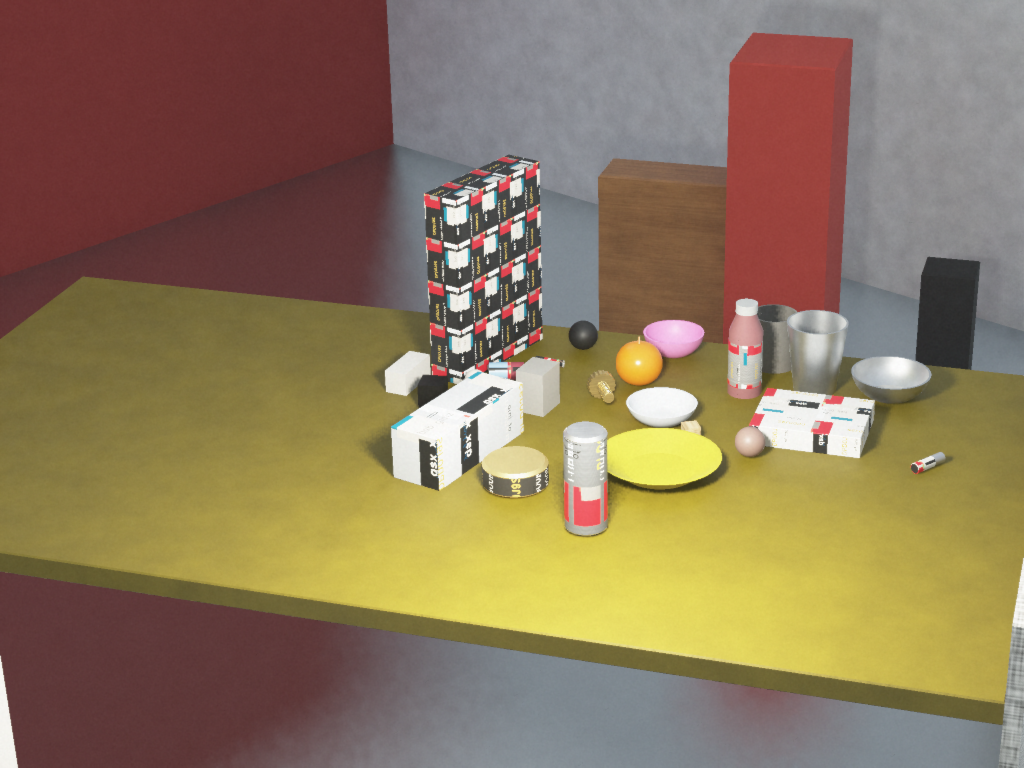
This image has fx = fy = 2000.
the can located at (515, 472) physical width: 0.08 meters.
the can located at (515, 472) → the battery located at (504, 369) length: 0.34 meters.
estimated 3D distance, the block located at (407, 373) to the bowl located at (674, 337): 0.41 meters.
